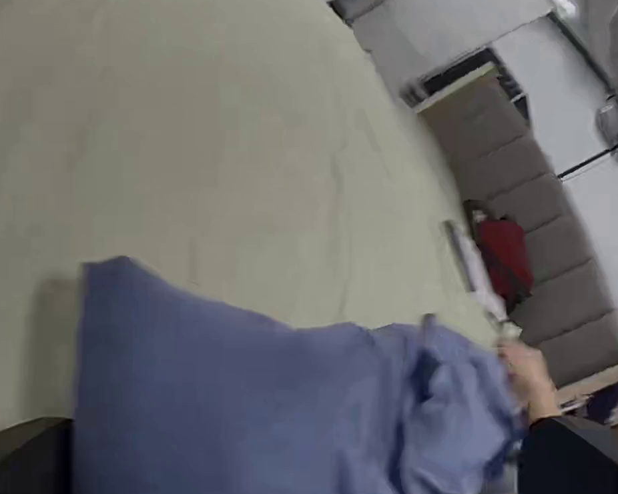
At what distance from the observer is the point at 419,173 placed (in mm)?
747

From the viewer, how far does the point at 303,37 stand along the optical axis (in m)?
0.484

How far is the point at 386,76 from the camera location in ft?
9.471

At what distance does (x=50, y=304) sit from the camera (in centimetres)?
9.2

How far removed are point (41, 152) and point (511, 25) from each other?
3.239m

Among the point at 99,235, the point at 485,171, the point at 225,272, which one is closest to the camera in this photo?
the point at 99,235

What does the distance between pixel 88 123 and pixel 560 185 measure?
126.8cm

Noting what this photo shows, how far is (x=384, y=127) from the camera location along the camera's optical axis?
25.63 inches

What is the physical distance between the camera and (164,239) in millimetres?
141

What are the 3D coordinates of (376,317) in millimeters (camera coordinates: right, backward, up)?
(50, -277, -52)

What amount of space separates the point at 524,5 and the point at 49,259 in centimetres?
338.1

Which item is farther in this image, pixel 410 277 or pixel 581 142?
pixel 581 142

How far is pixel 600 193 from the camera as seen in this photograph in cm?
575.0

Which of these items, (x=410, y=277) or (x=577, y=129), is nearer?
(x=410, y=277)

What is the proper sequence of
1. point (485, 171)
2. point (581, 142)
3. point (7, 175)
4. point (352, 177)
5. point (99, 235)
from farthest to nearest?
point (581, 142), point (485, 171), point (352, 177), point (99, 235), point (7, 175)

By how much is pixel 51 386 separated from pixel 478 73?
159.1 cm

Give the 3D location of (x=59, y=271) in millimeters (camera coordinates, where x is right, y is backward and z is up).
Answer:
(-76, -99, -8)

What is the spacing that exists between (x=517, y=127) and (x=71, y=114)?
1.363 meters

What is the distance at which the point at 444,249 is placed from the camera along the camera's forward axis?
0.657m

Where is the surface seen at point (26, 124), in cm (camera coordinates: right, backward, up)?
(-9.9, -10.4, 4.2)

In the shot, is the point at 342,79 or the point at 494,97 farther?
the point at 494,97

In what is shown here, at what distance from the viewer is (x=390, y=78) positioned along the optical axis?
112.90 inches

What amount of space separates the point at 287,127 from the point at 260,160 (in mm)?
69
